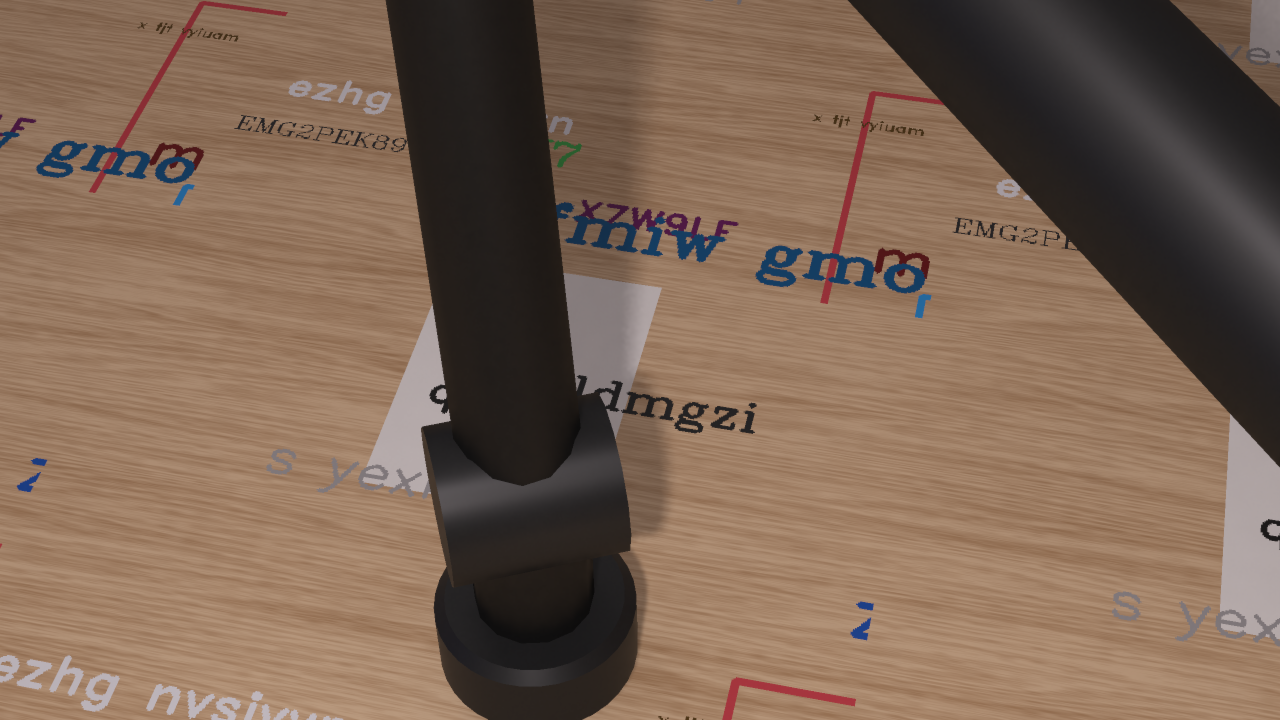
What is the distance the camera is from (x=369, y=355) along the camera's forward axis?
85.6 cm

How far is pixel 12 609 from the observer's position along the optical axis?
2.539ft

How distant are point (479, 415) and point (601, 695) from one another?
0.439ft

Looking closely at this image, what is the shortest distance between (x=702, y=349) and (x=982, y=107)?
1.601 ft

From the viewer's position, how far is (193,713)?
74.2cm

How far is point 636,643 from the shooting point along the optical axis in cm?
74.6

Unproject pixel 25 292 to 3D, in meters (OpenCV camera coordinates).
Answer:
(-0.259, -0.028, 0.883)

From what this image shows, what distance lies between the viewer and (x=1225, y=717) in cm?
73.4

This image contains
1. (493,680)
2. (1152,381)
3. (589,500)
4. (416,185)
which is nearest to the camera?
(416,185)

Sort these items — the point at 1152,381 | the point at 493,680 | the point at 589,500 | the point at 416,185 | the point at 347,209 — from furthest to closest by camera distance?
the point at 347,209, the point at 1152,381, the point at 493,680, the point at 589,500, the point at 416,185

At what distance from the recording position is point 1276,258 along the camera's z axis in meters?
0.334

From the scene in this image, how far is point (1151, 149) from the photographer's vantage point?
34.7 cm

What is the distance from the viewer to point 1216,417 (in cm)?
82.7

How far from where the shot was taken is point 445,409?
2.742ft

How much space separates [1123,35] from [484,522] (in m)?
0.348

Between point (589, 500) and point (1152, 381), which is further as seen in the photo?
point (1152, 381)

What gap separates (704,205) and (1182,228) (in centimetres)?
57.4

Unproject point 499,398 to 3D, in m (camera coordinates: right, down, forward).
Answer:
(-0.043, 0.012, 0.643)

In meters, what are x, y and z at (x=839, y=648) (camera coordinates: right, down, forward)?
(0.072, 0.104, 0.756)

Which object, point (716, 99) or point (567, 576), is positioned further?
point (716, 99)

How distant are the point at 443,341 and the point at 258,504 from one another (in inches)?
7.61

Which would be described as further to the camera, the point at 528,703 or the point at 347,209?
the point at 347,209

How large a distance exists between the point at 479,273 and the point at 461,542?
9.4 cm
